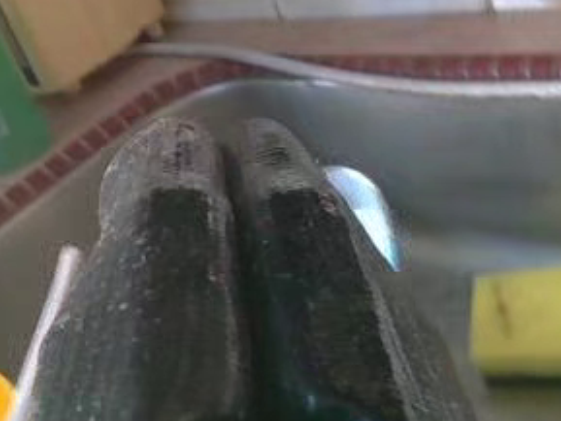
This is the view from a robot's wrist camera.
Prompt: Let me check the distance from the spot at (142, 47) to the spot at (519, 103).
[A] 53 cm
[B] 81 cm
[C] 122 cm
[D] 35 cm
Response: D

Prompt: How much more depth does the spot at (142, 47) have than the spot at (233, 309)?
[A] 87 cm
[B] 44 cm
[C] 62 cm
Response: C

Prompt: Which one is deeper in the image, the spot at (550, 177) or the spot at (330, 53)?
[A] the spot at (550, 177)
[B] the spot at (330, 53)
Response: B

Prompt: Give the 3D distance separating the spot at (26, 2) and the spot at (330, 53).
[A] 36 cm
[B] 24 cm
Response: B

Prompt: Depth reading at the spot at (515, 117)?
[A] 47 cm
[B] 81 cm
Response: A

Prompt: Now find how far the spot at (550, 177) is from the spot at (233, 309).
[A] 45 cm
[B] 24 cm
[C] 13 cm
Response: A

Prompt: Range to the spot at (26, 2)?
[A] 26 cm
[B] 59 cm
[C] 89 cm
[D] 39 cm
Response: B

Prompt: At what distance from the camera does the spot at (519, 103) appear?
[A] 47 cm
[B] 30 cm
[C] 20 cm
[D] 71 cm
Response: A

